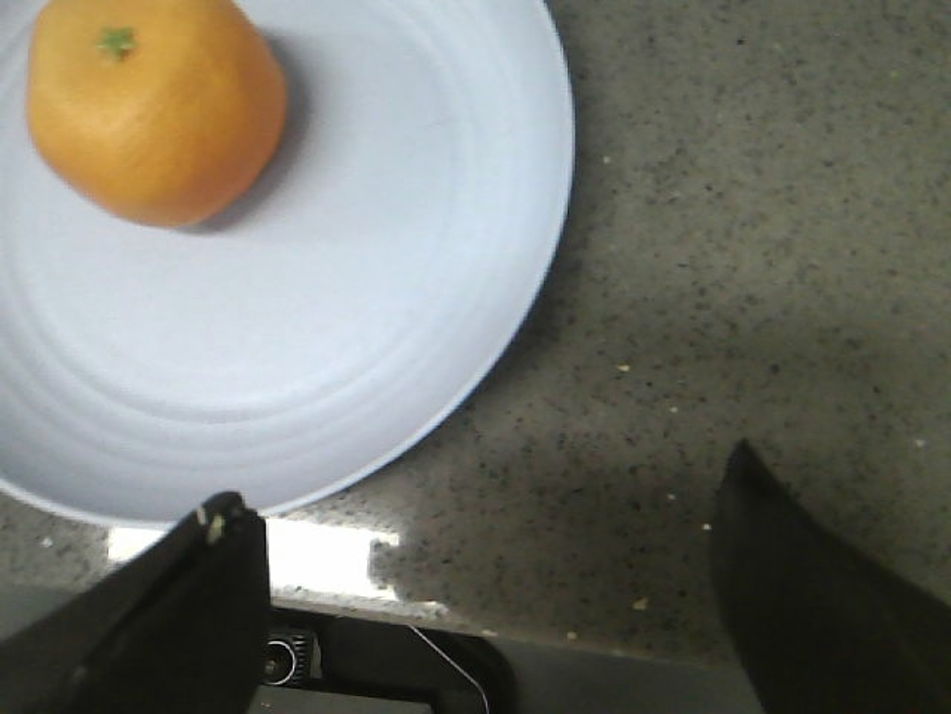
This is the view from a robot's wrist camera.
how much do we shift the wrist sideways to center the fingers on the plate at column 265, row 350
Left by 7.2cm.
After going 30cm forward, am I still short of the plate? True or false?
False.
